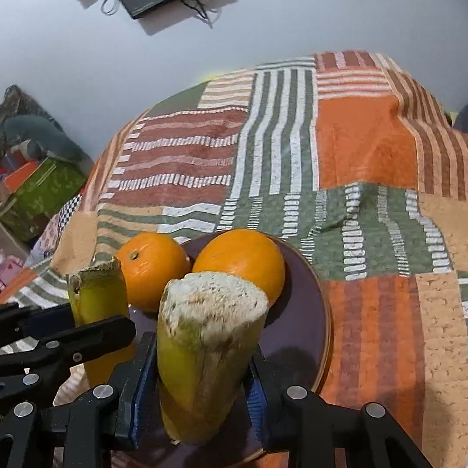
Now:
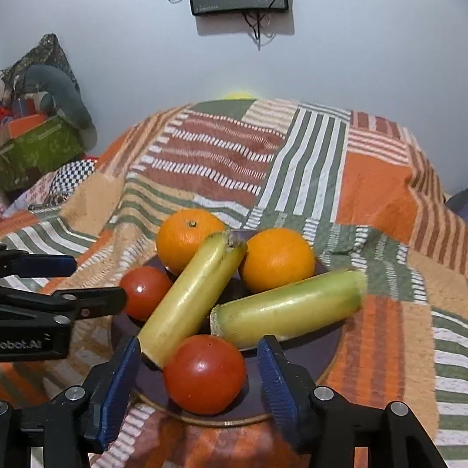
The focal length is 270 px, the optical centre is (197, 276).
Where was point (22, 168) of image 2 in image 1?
[31, 217]
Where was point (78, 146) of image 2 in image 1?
[80, 178]
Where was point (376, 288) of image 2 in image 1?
[378, 265]
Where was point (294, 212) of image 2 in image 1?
[270, 192]
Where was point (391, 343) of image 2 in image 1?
[404, 341]
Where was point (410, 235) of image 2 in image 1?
[416, 176]
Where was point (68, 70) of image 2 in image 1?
[42, 112]
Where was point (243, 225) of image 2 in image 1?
[216, 226]
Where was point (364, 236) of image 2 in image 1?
[356, 197]
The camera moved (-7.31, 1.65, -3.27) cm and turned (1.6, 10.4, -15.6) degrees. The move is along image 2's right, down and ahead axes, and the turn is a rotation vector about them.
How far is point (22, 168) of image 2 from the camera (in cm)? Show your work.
Same point in image 1: (31, 217)
Lens distortion: too large to triangulate
Depth by eye ≈ 111.7 cm
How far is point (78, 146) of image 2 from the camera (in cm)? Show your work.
Same point in image 1: (80, 178)
Lens distortion: too large to triangulate
Depth by eye ≈ 138.3 cm
